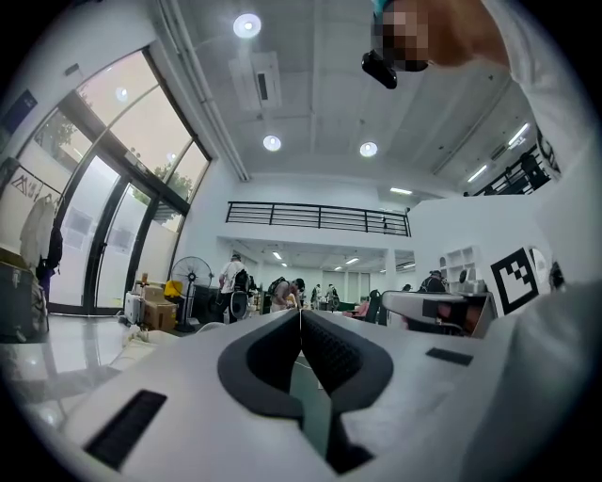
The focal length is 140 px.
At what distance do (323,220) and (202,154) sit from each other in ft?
13.92

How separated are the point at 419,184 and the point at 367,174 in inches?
94.65

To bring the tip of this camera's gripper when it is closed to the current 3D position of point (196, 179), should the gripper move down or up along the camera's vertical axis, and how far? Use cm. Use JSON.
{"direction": "up", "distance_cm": 181.9}

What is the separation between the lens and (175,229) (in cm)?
285.0

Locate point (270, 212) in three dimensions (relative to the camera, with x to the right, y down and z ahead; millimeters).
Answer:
(-950, -956, 4586)

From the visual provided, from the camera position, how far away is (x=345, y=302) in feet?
24.76

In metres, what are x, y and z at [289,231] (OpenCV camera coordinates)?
(-0.301, -0.305, 4.246)

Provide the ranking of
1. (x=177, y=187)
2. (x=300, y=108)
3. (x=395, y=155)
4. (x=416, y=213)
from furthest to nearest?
(x=395, y=155), (x=416, y=213), (x=300, y=108), (x=177, y=187)

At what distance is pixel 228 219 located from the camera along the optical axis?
455.5 cm

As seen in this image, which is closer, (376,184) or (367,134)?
(367,134)

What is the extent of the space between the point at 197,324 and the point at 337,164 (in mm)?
6502

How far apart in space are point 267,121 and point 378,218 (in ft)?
16.25

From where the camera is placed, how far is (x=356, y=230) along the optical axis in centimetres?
437.1

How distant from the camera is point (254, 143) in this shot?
14.967ft

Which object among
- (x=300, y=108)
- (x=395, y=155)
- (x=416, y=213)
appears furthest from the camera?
(x=395, y=155)

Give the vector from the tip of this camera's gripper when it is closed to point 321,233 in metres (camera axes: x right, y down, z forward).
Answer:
(0.643, -0.270, 4.068)

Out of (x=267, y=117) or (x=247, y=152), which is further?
(x=247, y=152)

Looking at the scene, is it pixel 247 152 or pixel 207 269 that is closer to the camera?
pixel 207 269

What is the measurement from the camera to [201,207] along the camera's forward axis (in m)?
3.37

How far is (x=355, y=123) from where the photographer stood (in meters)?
3.71

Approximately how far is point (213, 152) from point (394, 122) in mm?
5835

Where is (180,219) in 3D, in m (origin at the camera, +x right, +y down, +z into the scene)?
(-3.018, -0.545, 2.975)

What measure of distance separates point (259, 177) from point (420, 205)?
5.82 m

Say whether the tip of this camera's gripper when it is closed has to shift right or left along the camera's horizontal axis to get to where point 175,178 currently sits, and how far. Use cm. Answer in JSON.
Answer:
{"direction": "left", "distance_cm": 296.4}

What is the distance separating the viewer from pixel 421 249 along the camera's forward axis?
3.61m

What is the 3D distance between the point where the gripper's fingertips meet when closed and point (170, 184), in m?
4.06

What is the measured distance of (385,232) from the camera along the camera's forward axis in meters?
4.38
